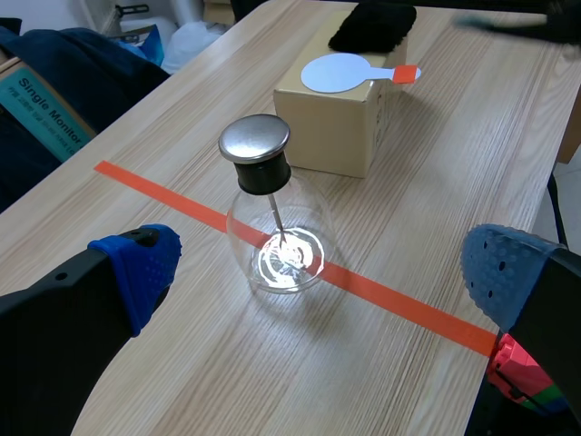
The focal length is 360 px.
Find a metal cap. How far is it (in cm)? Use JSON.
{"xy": [255, 138], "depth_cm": 23.5}
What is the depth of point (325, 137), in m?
0.378
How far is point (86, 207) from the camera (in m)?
0.461
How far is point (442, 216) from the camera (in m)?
0.354
